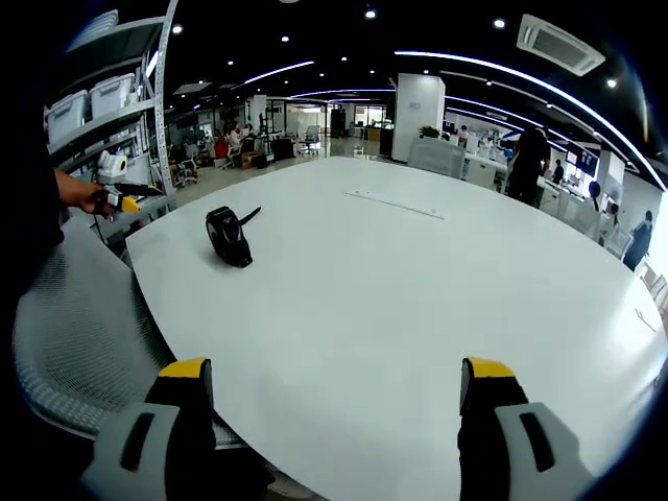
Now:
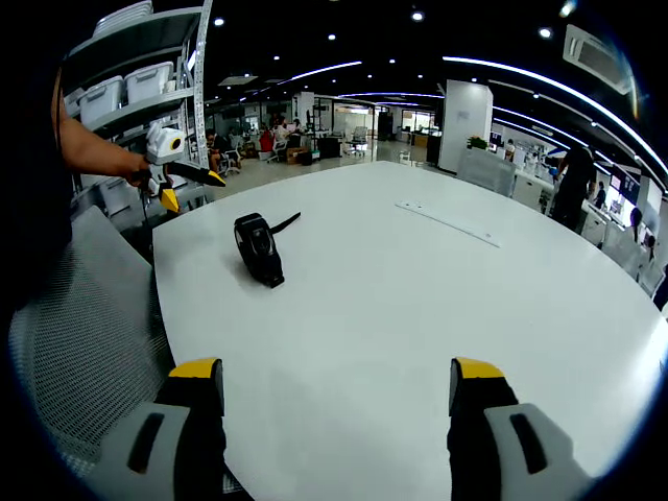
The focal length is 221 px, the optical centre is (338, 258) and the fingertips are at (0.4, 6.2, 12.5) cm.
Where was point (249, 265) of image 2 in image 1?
[221, 252]
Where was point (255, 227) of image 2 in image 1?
[225, 217]
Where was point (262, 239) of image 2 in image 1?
[232, 226]
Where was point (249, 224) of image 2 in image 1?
[220, 215]
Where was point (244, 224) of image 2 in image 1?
[216, 216]
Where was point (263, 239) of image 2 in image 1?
[233, 226]
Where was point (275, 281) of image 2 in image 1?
[246, 261]
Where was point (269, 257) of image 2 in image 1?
[239, 242]
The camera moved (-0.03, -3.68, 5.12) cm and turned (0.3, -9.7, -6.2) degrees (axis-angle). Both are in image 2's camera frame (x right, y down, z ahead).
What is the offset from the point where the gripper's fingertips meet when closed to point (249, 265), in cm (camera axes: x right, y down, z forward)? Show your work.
Match in image 1: (221, 252)
Lens distortion: too large to triangulate
Depth: about 31.8 cm
Right of the camera: about -13.4 cm
Down from the camera: about 1.1 cm
Offset = (right, down, depth) - fingertips = (-13.4, 1.1, 31.8) - (0.4, 6.2, 12.5) = (-13.8, -5.1, 19.3) cm
Between the fingers? no
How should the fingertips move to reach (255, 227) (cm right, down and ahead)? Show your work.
Match in image 1: (225, 217)
Lens distortion: too large to triangulate
Depth: about 29.3 cm
Right of the camera: about -11.6 cm
Down from the camera: about -4.4 cm
Offset = (right, down, depth) - fingertips = (-11.6, -4.4, 29.3) - (0.4, 6.2, 12.5) = (-12.0, -10.6, 16.8) cm
Between the fingers? no
